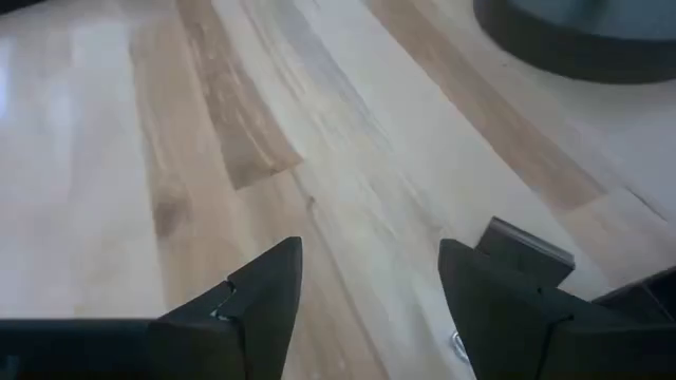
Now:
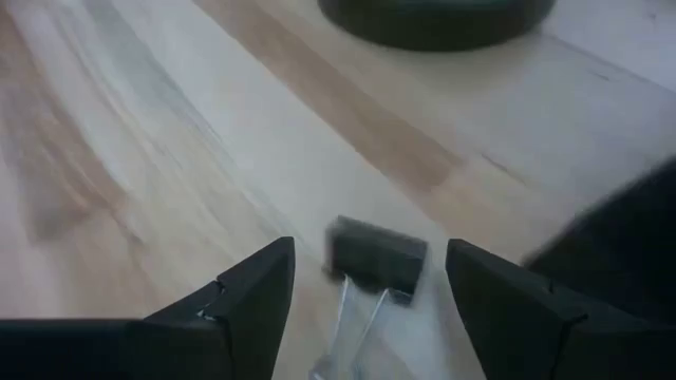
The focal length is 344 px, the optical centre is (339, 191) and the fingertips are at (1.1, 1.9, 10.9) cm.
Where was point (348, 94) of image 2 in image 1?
[494, 104]
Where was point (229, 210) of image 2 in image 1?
[388, 189]
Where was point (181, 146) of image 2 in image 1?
[346, 126]
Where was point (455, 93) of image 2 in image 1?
[601, 122]
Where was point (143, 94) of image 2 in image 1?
[313, 75]
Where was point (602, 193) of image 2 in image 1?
out of view
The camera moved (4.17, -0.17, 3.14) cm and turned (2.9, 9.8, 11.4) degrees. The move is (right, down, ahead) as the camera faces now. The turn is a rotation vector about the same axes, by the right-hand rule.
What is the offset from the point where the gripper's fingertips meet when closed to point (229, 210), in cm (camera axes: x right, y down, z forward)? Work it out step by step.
In image 1: (388, 189)
Lens distortion: small
With the camera's turn undone = (388, 189) rotated by (-2.9, -9.8, -11.4) degrees = (330, 203)
Shift in x = 330 − 229 = 101 px
Pixels from centre = 330 − 339 = -9 px
Depth = (focal length × move right − pixels from centre × move ahead) / shift = (344 × 4.17 − (-9) × 3.14) / 101 = (1434.48 − (-28.26)) / 101 = 1462.74 / 101 = 14.5 cm
Right of the camera = (x − centre x) × depth / focal length = (229 − 339) × 14.5 / 344 = -4.6 cm
Down from the camera = (y − centre y) × depth / focal length = (210 − 191) × 14.5 / 344 = 0.8 cm
Offset = (right, down, depth) − fingertips = (-4.6, 0.8, 14.5) − (1.1, 1.9, 10.9) = (-5.7, -1.1, 3.6) cm
Between the fingers? no
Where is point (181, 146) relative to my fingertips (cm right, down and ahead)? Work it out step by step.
In image 1: (346, 126)
Lens distortion: small
With the camera's turn undone = (346, 126) rotated by (-2.9, -9.8, -11.4) degrees = (276, 149)
Shift in x = 276 − 181 = 95 px
Pixels from centre = 276 − 339 = -63 px
Depth = (focal length × move right − pixels from centre × move ahead) / shift = (344 × 4.17 − (-63) × 3.14) / 95 = (1434.48 − (-197.82)) / 95 = 1632.3 / 95 = 17.2 cm
Right of the camera = (x − centre x) × depth / focal length = (181 − 339) × 17.2 / 344 = -7.9 cm
Down from the camera = (y − centre y) × depth / focal length = (146 − 191) × 17.2 / 344 = -2.2 cm
Offset = (right, down, depth) − fingertips = (-7.9, -2.2, 17.2) − (1.1, 1.9, 10.9) = (-9.0, -4.1, 6.3) cm
Between the fingers? no
